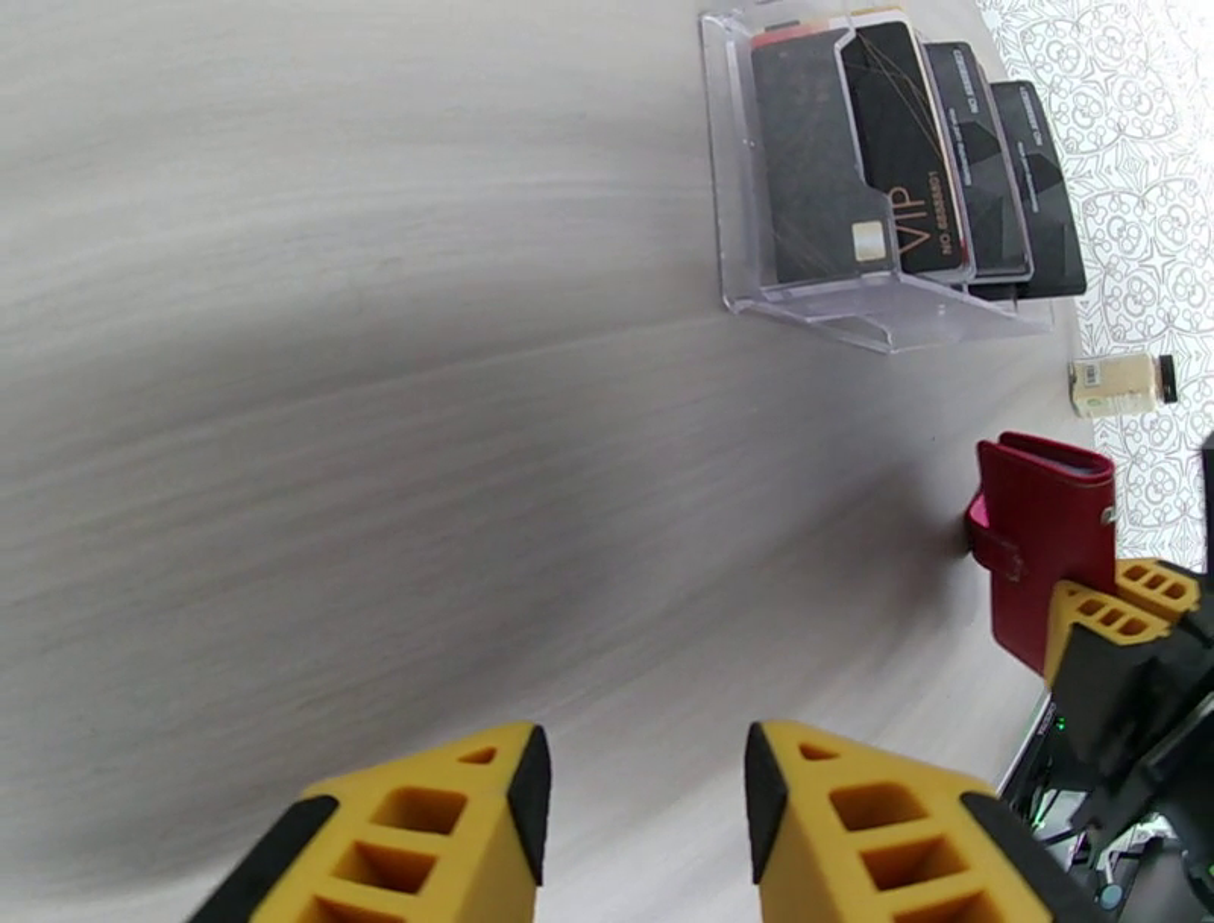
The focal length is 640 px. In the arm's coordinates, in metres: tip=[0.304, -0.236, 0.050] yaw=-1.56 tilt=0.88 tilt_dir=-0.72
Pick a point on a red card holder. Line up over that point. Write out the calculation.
Red card holder: pixel (1038, 516)
Where the gripper would land: (509, 713)
Gap right in the picture ≈ 0.195 m
Gap up in the picture ≈ 0.041 m
Picture right, in the arm's axes = (cos(yaw), sin(yaw)) = (cos(-1.56), sin(-1.56)) = (0.011, -1.000)
Picture up, in the arm's axes = (-sin(yaw), cos(yaw)) = (1.000, 0.011)
Move = gap right × picture right + gap up × picture up = 0.195 × (0.011, -1.000) + 0.041 × (1.000, 0.011) = (0.043, -0.195) m
Goal = tip + move = (0.304, -0.236) + (0.043, -0.195) = (0.347, -0.431) m
Length of the move = √(0.043² + (-0.195)²) = 0.200 m
Lined up before the move (within 0.02 m)? 0.200 ≥ 0.02, so no
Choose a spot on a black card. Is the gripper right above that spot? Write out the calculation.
Black card: pixel (967, 107)
Where the gripper would land: (509, 713)
Gap right in the picture ≈ 0.113 m
Gap up in the picture ≈ 0.170 m
Picture right, in the arm's axes = (cos(yaw), sin(yaw)) = (cos(-1.56), sin(-1.56)) = (0.011, -1.000)
Picture up, in the arm's axes = (-sin(yaw), cos(yaw)) = (1.000, 0.011)
Move = gap right × picture right + gap up × picture up = 0.113 × (0.011, -1.000) + 0.170 × (1.000, 0.011) = (0.171, -0.111) m
Goal = tip + move = (0.304, -0.236) + (0.171, -0.111) = (0.475, -0.347) m
Length of the move = √(0.171² + (-0.111)²) = 0.204 m
Lined up (within 0.02 m)? 0.204 ≥ 0.02, so no
